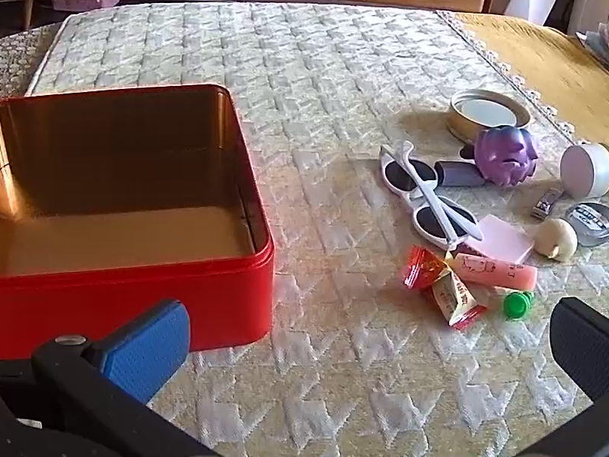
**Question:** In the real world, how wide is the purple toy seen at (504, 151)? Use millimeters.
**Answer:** 49

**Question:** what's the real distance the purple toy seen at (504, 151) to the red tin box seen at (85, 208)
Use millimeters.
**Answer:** 306

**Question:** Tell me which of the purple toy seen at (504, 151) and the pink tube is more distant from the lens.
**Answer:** purple toy

